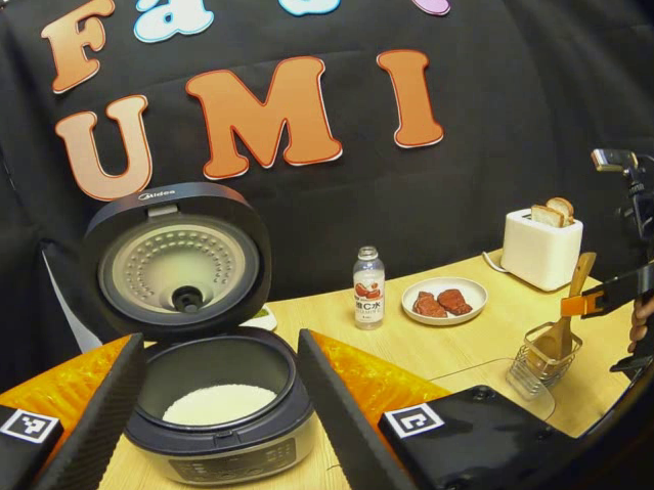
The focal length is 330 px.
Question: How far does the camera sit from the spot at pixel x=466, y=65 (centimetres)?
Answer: ~71.7 centimetres

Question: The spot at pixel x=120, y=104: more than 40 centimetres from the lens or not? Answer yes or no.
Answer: yes

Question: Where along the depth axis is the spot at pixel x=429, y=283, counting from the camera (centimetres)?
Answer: ~79.9 centimetres

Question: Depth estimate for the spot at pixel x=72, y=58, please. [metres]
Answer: ~0.563 metres

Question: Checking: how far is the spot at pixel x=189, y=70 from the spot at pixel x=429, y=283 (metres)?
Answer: ~0.846 metres

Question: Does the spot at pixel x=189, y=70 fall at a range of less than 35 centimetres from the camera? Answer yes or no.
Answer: no

